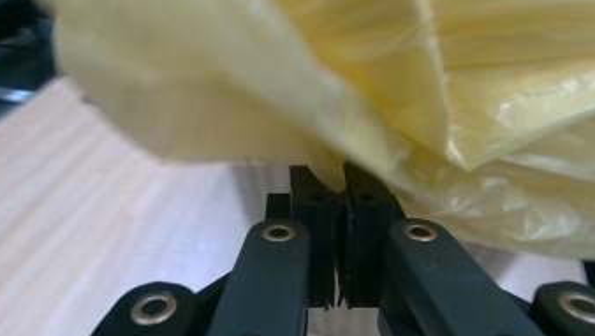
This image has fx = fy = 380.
Q: So how far away from us is the point at (53,233) in this picture? Report lengths in centimetres.
A: Approximately 32.1 cm
Q: At what distance from the camera does the point at (16,296) appear? Report lengths in centimetres.
A: Approximately 27.9 cm
Q: Is the point at (365,159) further back in the scene than the point at (477,226)?
A: Nope
Q: Which is more close to camera, the point at (217,254) or the point at (161,74)?
A: The point at (161,74)
Q: Compute the depth of the point at (310,157) in camera coordinates. Report lengths in centimetres.
A: Approximately 11.1 cm
Q: How far off is the point at (161,74) from the point at (217,254)? Report lengths in centimetres.
A: Approximately 21.6 cm
